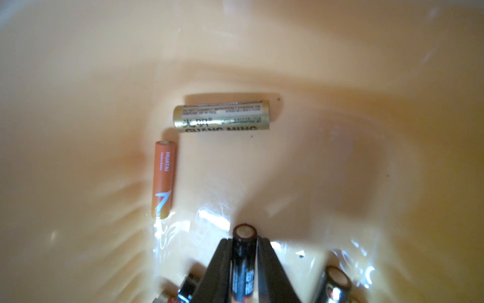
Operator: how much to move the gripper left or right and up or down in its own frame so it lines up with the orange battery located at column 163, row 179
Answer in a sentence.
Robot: Move the gripper 44 millimetres left and 32 millimetres up.
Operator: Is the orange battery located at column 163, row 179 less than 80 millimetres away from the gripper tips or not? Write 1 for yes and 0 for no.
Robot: 1
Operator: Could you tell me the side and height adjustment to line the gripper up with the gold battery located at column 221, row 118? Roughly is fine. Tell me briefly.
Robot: 10 millimetres left and 65 millimetres up, roughly.
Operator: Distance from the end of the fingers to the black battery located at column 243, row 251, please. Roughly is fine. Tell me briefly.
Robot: approx 13 millimetres
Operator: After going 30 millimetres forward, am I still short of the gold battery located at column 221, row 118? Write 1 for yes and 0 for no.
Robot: 0
